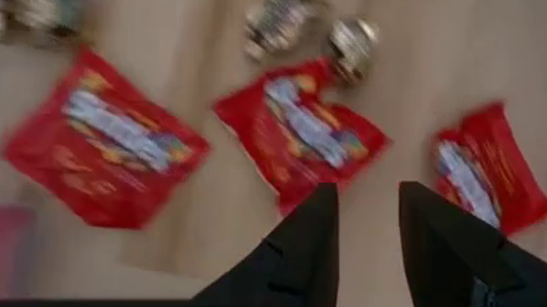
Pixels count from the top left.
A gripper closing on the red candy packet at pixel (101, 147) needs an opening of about 7.8 centimetres.
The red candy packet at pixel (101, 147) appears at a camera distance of 22.5 centimetres.
